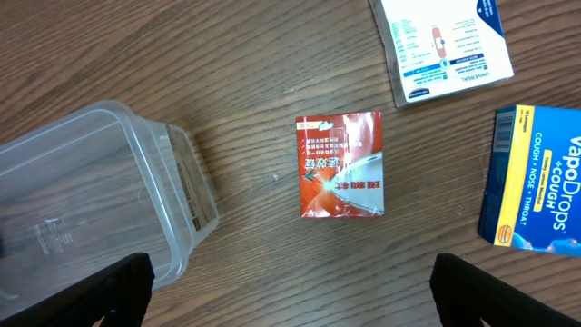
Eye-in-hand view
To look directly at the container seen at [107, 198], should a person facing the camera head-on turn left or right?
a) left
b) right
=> b
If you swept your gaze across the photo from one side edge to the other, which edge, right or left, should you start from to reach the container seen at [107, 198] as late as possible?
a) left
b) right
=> b
